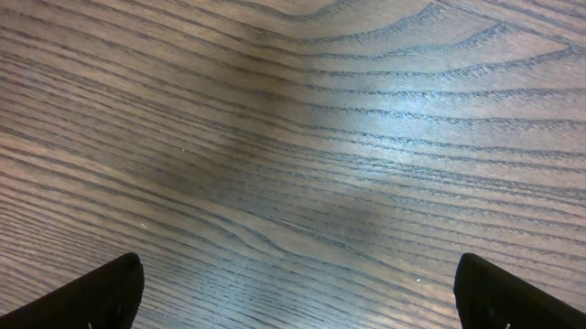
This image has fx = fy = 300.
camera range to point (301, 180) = 150 mm
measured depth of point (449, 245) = 150 mm
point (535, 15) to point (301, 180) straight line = 131 mm
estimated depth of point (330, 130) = 146 mm
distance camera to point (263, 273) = 159 mm
